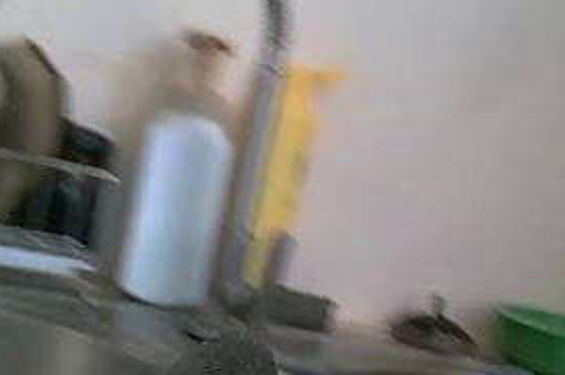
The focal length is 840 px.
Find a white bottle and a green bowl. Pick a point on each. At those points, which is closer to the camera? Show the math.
White bottle: at (176, 207), depth ≈ 57.4 cm
Green bowl: at (553, 332), depth ≈ 69.6 cm
Compare the depths: 57.4 < 69.6
Closer: white bottle
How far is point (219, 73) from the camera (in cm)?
59.0
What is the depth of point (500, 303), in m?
0.79
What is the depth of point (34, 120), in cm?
51.0
